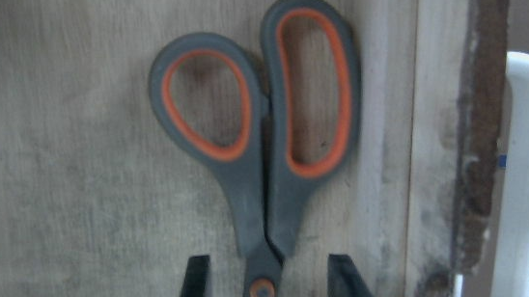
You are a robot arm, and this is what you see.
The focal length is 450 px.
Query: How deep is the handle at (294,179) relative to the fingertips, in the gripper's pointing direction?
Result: Approx. 0.025 m
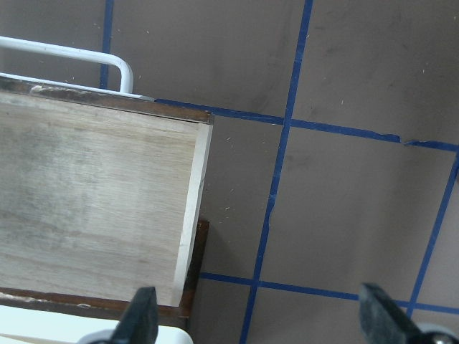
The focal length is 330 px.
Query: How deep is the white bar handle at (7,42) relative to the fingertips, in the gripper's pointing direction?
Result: Approx. 0.138 m
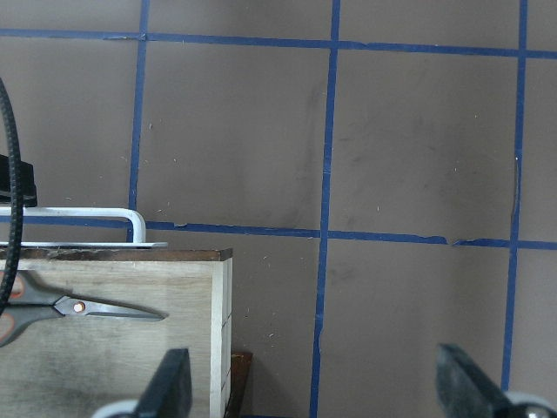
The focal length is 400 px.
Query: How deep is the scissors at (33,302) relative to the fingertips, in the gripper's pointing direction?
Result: Approx. 0.203 m
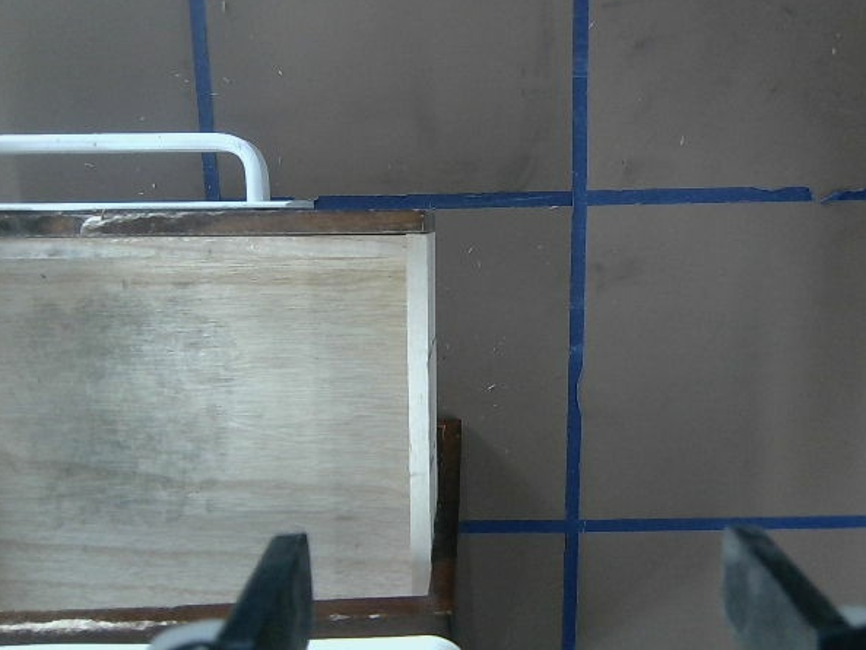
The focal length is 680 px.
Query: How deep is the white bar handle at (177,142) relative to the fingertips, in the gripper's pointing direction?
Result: Approx. 0.291 m
